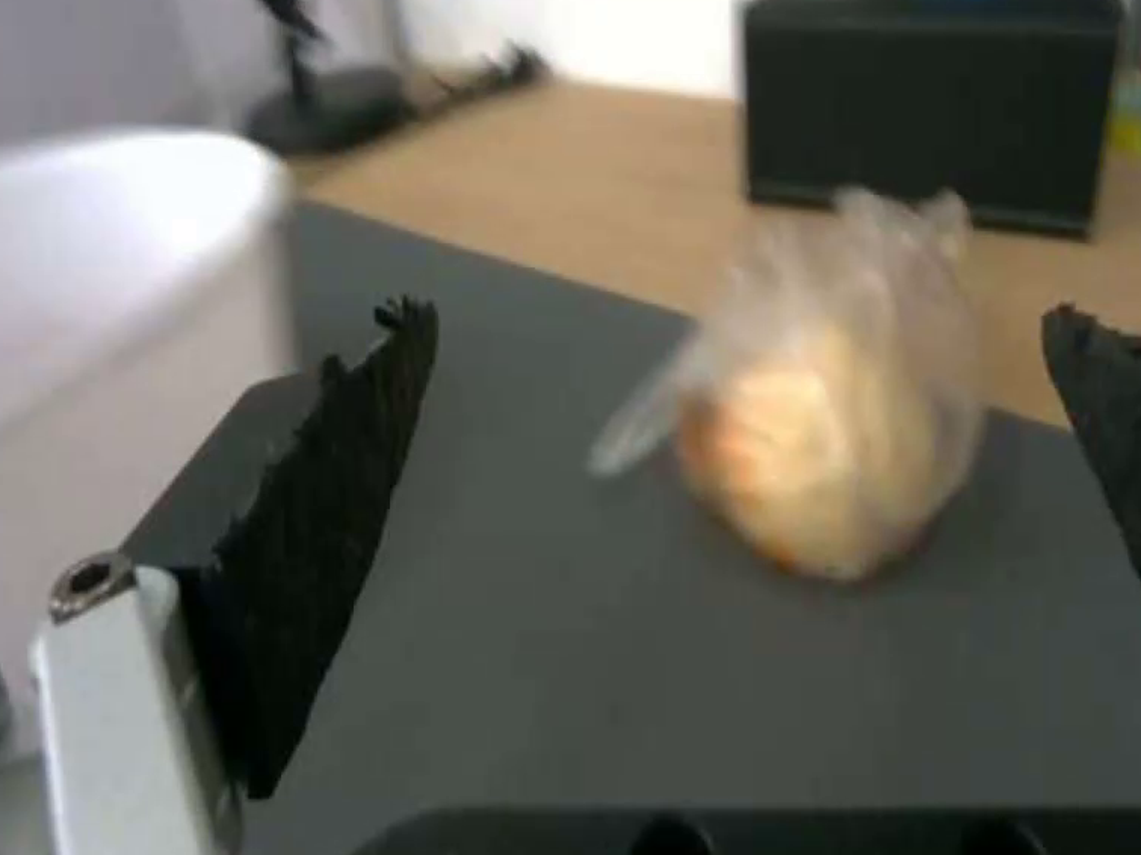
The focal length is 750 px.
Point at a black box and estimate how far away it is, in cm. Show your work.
Position in the image: (928, 86)
Opposite edges: (741, 59), (1109, 101)
Size in the image = sqrt((1109 - 741)**2 + (101 - 59)**2) = 370 px
True size ~ 19.5 cm
Distance from the camera = focal length * true size / size in the image = 750 * 19.5 / 370 = 39.5 cm
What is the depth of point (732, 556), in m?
0.273
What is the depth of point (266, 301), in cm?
26.7
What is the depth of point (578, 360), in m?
0.372
